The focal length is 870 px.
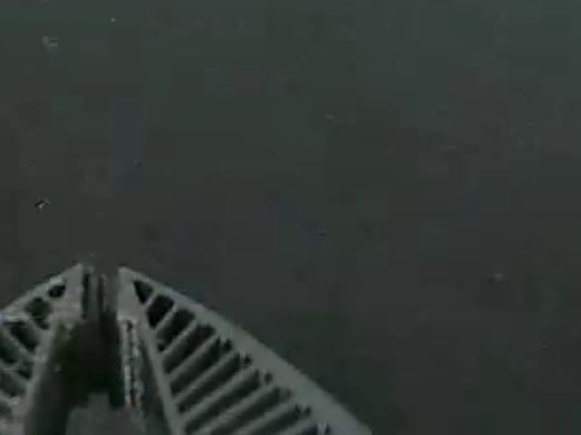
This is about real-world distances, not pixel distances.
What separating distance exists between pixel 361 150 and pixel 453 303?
0.197ft

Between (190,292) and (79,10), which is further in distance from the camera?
(79,10)

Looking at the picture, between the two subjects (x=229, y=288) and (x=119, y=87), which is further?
(x=119, y=87)

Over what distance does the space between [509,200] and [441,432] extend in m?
0.081

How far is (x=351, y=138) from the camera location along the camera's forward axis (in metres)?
0.286

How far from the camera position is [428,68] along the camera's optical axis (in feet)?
1.018

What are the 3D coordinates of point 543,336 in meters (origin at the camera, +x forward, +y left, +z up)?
(0.245, -0.065, -0.031)

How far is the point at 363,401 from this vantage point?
0.749 feet

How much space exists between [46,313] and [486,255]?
0.169 metres

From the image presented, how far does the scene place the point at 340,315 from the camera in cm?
24.4

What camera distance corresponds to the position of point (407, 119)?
29.3 centimetres

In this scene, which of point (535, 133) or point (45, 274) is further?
point (535, 133)

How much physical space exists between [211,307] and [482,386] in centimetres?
7.1

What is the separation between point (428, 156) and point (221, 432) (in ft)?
0.649

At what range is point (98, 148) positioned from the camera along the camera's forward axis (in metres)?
0.275

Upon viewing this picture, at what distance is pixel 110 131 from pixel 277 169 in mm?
56

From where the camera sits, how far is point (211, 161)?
0.275 meters

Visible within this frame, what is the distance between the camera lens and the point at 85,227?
0.838 feet

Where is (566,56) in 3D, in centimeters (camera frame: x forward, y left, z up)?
(31.9, -9.5, 5.7)

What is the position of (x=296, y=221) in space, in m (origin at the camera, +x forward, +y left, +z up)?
(0.263, -0.002, -0.001)

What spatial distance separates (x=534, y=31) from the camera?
0.326m
